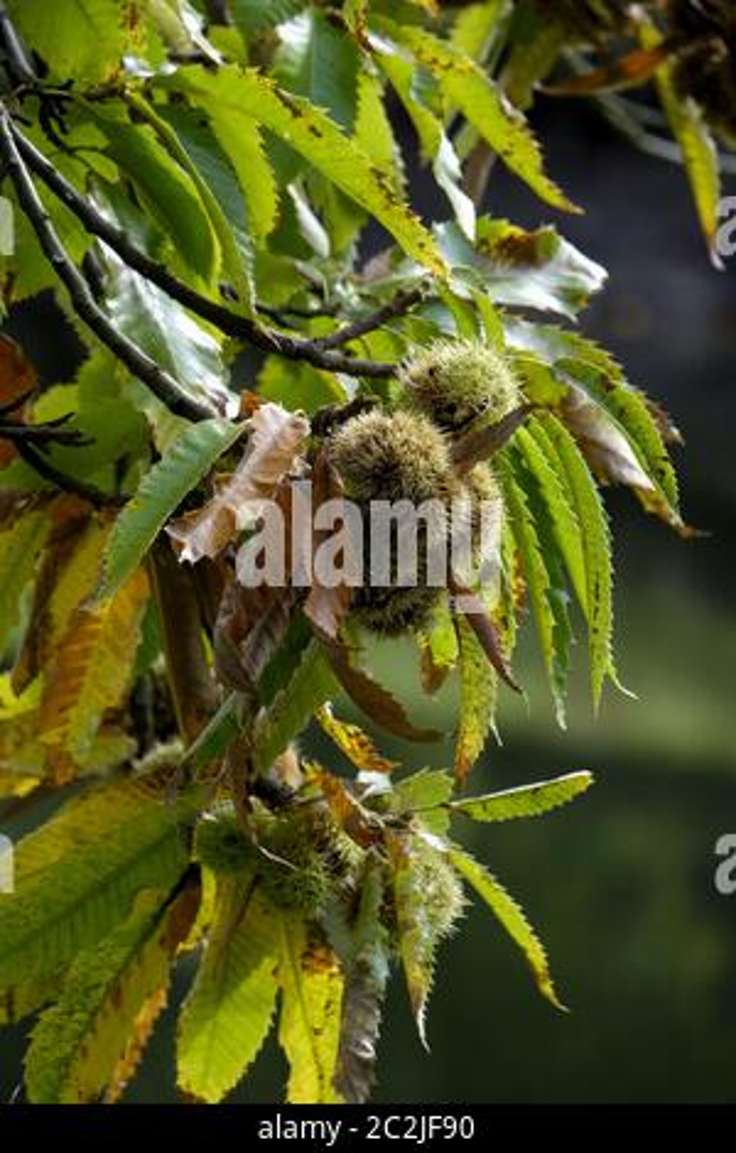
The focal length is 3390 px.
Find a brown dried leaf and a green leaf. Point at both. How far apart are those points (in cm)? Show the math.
Brown dried leaf: at (89, 675), depth: about 166.7 cm
Green leaf: at (592, 553), depth: about 148.8 cm
Gap in the image plane: about 24.3 cm
Depth gap = 166.7 - 148.8 = 17.9 cm
Distance = sqrt(gap in the image plane^2 + depth gap^2) = sqrt(24.3^2 + 17.9^2) = 30.2 cm
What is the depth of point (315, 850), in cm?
151.6
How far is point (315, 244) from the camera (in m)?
1.834
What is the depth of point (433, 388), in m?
1.429
